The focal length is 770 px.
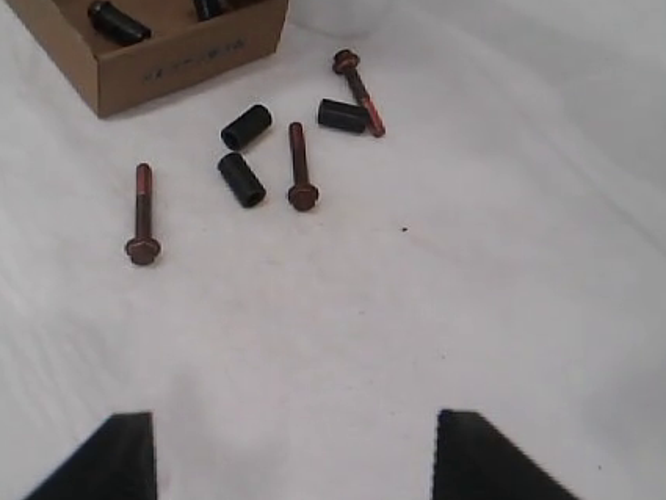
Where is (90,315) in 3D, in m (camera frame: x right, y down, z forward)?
(-0.140, 0.038, 0.438)

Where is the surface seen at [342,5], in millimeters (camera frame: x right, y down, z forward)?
(7, -200, 640)

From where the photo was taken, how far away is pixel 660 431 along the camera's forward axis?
48.7cm

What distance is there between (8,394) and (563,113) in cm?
45.8

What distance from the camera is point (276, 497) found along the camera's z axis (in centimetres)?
40.7

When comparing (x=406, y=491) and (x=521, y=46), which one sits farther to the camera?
(x=521, y=46)

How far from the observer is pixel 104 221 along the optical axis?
474 mm

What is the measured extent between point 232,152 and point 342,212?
0.274ft

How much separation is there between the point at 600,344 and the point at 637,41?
1.054 feet

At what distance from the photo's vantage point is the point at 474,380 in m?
0.48

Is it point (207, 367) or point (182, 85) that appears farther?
point (182, 85)

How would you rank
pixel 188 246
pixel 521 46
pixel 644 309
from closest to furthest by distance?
pixel 188 246
pixel 644 309
pixel 521 46

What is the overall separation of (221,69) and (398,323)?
22.9 cm

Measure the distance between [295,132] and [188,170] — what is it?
0.08m

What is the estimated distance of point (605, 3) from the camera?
0.72 m

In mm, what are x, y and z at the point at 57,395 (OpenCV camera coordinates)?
(-148, 78, 408)

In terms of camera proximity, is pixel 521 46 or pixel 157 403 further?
pixel 521 46

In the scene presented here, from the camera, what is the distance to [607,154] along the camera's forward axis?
24.17 inches

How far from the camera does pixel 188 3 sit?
0.60 meters

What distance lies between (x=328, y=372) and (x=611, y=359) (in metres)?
0.19

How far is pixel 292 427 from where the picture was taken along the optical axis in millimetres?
431

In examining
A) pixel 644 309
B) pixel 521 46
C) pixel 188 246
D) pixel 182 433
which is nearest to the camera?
pixel 182 433

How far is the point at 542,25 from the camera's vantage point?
685 mm
